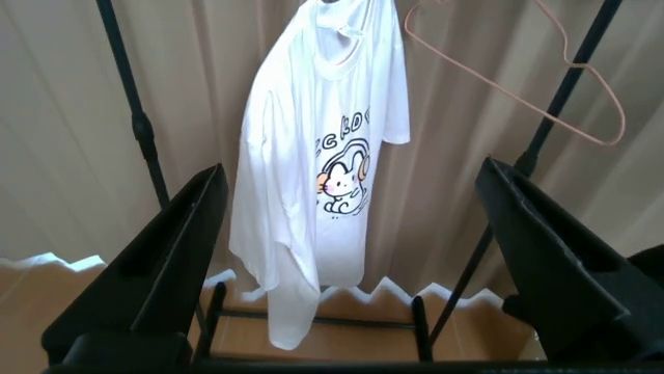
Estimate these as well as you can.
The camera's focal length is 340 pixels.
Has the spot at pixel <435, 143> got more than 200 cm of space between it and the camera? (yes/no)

No.

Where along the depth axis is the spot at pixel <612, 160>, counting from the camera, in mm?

887 mm.

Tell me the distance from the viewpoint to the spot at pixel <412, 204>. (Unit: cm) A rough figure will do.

106 cm.

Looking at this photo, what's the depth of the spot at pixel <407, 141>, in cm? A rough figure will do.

81 cm.

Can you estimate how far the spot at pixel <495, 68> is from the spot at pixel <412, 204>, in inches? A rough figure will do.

18 in.

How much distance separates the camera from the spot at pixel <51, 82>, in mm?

823 mm.

